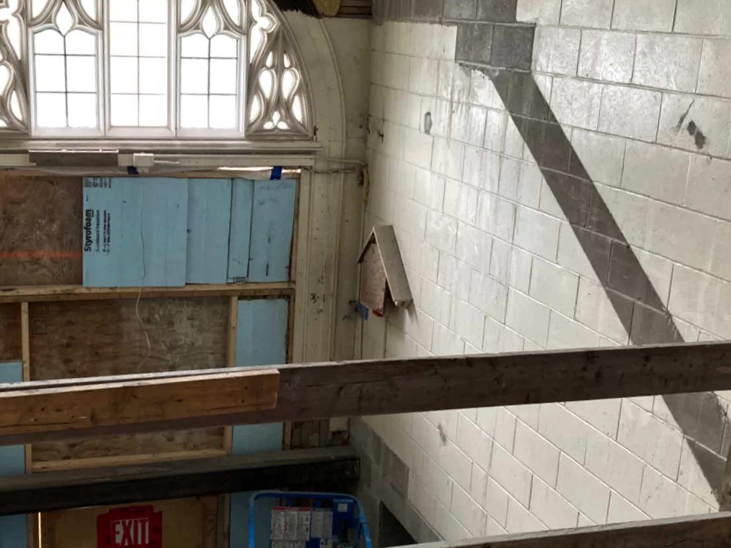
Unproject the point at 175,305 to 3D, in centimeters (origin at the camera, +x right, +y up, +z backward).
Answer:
(-130, -22, -648)

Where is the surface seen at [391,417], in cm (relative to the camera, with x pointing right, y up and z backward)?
(16, -92, -614)

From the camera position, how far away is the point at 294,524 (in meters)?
6.34

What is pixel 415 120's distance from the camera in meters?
5.80

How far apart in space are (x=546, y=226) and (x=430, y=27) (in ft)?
5.54

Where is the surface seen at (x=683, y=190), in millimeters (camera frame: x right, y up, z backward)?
(1133, 297, -3610)

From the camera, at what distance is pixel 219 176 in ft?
20.6

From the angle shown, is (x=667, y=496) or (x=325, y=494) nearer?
(x=667, y=496)

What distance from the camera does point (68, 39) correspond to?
5962 millimetres

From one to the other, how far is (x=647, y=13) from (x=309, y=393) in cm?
252

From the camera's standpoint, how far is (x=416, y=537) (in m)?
5.89

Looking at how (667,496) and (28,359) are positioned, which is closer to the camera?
(667,496)

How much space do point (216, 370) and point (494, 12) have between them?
137 inches

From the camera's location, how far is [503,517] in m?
4.88

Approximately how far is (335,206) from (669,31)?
322 centimetres

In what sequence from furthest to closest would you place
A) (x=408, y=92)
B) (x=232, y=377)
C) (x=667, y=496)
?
(x=408, y=92) > (x=667, y=496) > (x=232, y=377)

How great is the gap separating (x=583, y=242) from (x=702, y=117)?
2.64 feet

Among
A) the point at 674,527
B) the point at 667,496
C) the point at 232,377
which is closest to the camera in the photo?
the point at 232,377

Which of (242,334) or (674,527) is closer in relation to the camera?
(674,527)

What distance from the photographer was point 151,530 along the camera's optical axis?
6.79m

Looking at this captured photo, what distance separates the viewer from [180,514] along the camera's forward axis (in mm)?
6839

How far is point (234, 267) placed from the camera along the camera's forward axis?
256 inches

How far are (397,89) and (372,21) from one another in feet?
2.04
